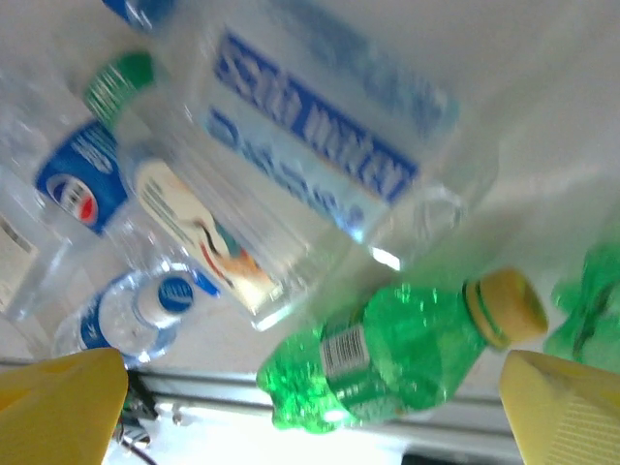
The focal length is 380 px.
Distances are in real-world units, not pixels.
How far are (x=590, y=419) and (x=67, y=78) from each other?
8.49 inches

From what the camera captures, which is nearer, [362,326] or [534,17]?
[534,17]

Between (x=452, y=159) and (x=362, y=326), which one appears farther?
(x=362, y=326)

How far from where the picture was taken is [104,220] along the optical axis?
0.638 feet

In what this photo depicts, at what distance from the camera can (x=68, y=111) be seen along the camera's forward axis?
185 mm

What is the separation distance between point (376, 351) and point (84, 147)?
17.1 cm

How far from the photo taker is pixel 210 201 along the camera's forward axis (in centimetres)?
15.4

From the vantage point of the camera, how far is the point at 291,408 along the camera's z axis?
21.6 centimetres

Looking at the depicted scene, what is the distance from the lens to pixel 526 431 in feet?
0.276

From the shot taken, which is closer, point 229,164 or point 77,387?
point 77,387

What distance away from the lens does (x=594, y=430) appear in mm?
65

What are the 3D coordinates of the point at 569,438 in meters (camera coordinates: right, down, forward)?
(0.049, 0.039, 0.071)

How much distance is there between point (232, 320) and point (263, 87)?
20.3 centimetres

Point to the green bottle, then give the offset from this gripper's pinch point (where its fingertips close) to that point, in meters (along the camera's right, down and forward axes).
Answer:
(397, 354), offset (0.039, 0.021, 0.075)

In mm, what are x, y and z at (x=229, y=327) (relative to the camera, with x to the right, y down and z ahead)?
(-61, 73, 293)

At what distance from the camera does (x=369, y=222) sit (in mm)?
134

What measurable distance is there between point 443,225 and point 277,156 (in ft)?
0.205

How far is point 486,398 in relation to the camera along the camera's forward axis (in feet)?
0.744
